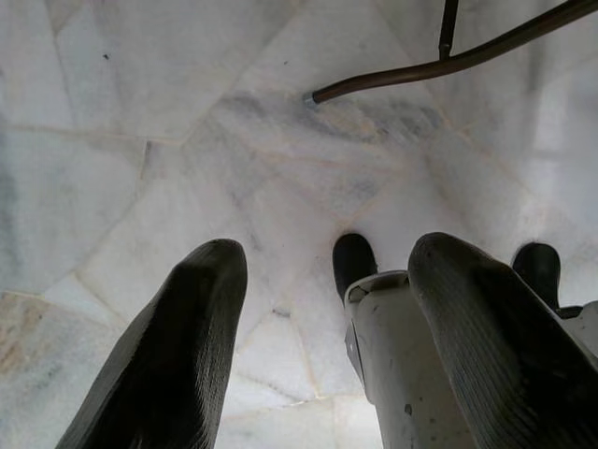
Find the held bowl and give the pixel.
I don't see any held bowl in this image.
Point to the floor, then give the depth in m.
[188, 123], 0.69 meters
